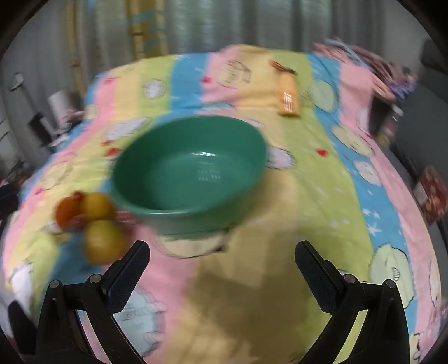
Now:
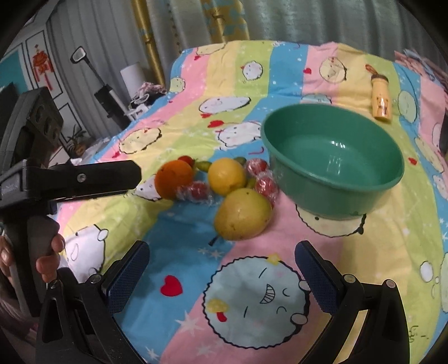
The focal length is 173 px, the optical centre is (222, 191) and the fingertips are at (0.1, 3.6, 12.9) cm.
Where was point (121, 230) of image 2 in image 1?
[41, 263]
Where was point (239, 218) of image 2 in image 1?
[93, 247]
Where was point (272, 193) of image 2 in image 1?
[131, 220]
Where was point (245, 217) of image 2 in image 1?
[96, 247]
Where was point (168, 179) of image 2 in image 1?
[62, 214]
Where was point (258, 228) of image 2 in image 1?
[109, 255]
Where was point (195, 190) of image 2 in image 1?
[79, 223]
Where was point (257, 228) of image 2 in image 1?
[108, 255]
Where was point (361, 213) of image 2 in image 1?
[221, 228]
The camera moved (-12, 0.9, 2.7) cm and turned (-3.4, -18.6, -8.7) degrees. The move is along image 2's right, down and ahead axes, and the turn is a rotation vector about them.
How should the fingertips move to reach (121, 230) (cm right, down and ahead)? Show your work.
Match in image 1: (41, 263)
Lens distortion: too large to triangulate
Depth by eye: about 24.0 cm
Right of the camera: about -16.2 cm
Down from the camera: about 6.2 cm
Offset = (right, down, depth) - fingertips = (-16.2, 6.2, 24.0) - (0.1, 3.6, 12.9) = (-16.3, 2.6, 11.1) cm
Between the fingers? no
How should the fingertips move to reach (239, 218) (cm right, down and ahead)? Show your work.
Match in image 1: (93, 247)
Lens distortion: too large to triangulate
Depth by eye: about 17.2 cm
Right of the camera = (x - centre x) * depth / focal length = (239 - 222) * 17.2 / 173 = 1.7 cm
Down from the camera = (y - centre y) * depth / focal length = (218 - 191) * 17.2 / 173 = 2.7 cm
Offset = (right, down, depth) - fingertips = (1.7, 2.7, 17.2) - (0.1, 3.6, 12.9) = (1.6, -0.9, 4.3) cm
Between the fingers? no
